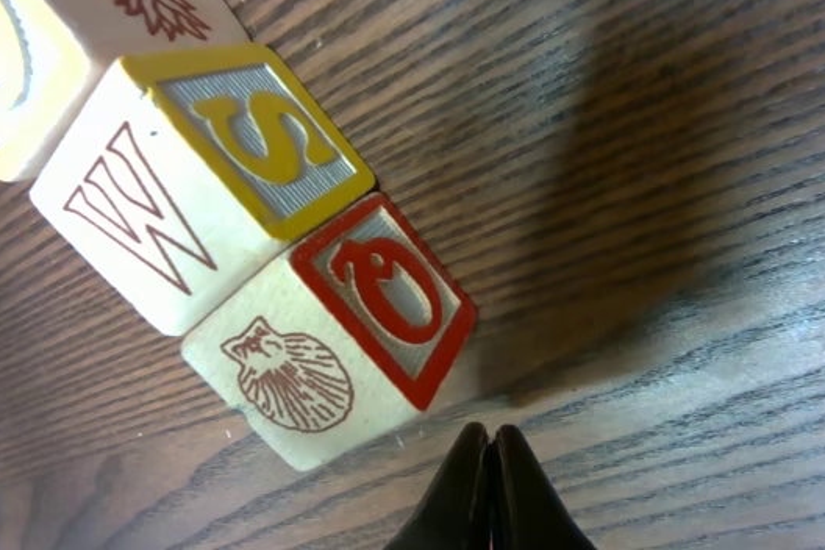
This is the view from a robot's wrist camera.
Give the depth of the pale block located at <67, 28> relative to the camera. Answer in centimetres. 6 centimetres
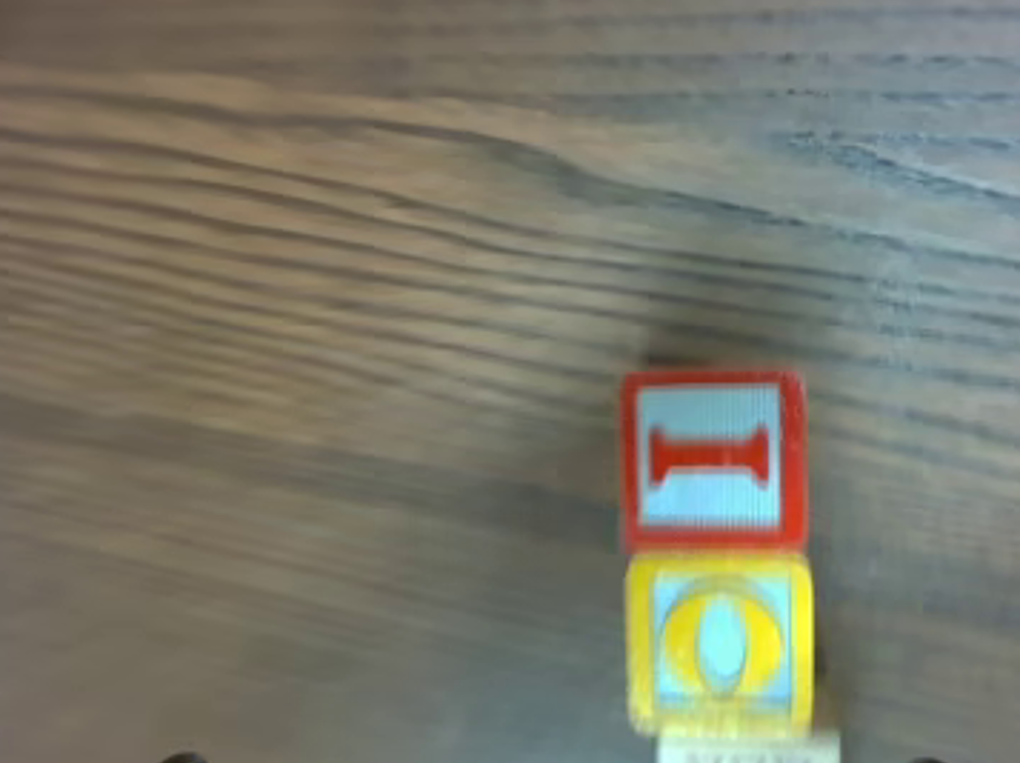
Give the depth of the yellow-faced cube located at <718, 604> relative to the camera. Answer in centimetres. 15 centimetres
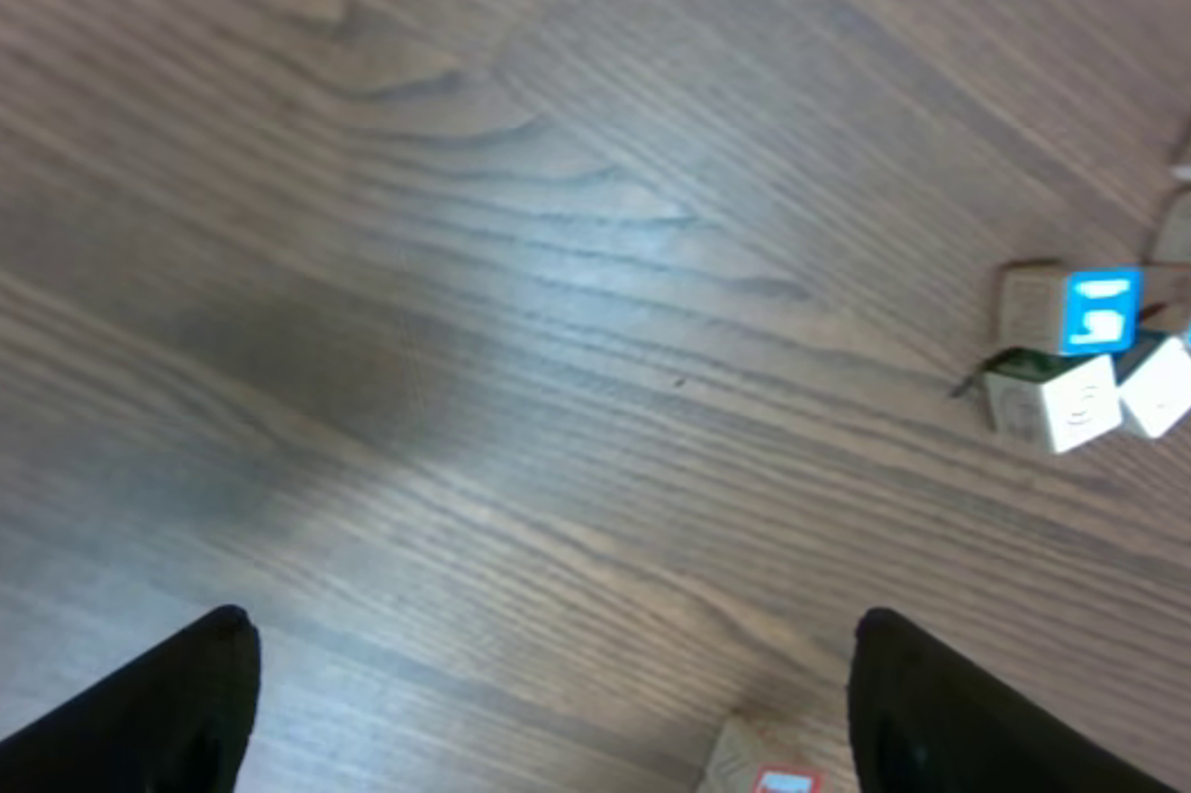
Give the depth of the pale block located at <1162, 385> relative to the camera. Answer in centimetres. 28 centimetres
